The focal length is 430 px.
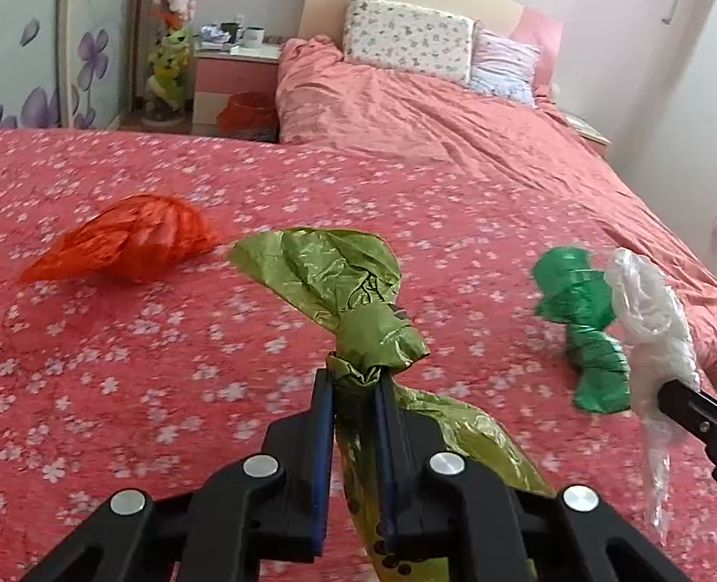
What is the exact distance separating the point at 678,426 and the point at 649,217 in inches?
63.29

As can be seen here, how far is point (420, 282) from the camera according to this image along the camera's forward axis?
0.331m

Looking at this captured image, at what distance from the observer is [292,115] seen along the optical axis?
53.38 inches

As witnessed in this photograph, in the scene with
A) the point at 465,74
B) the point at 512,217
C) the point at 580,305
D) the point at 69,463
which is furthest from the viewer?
the point at 465,74

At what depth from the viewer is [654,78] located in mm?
2391

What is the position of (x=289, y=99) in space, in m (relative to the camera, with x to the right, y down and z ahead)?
(-0.254, -0.702, 1.470)

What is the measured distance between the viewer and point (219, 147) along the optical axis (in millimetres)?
420

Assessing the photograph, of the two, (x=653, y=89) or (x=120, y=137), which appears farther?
(x=653, y=89)

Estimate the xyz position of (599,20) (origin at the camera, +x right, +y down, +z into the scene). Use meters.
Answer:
(1.581, -1.736, 2.085)

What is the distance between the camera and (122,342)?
222 millimetres

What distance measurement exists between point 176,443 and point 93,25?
1.903 m

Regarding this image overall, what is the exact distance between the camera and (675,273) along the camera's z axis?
42.67 inches

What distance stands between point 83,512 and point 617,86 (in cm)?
338.7

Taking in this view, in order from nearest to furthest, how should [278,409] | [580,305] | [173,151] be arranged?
[278,409]
[580,305]
[173,151]

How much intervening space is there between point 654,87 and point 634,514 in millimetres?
3445

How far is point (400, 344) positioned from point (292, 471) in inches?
2.23

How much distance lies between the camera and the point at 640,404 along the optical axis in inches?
7.83

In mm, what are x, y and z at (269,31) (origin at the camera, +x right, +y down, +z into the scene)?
(-475, -1383, 1991)

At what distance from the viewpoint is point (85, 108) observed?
146.7cm

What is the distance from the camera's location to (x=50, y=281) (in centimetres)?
23.5

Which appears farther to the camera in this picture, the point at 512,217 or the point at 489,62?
the point at 489,62

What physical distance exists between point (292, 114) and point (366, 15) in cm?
89.2
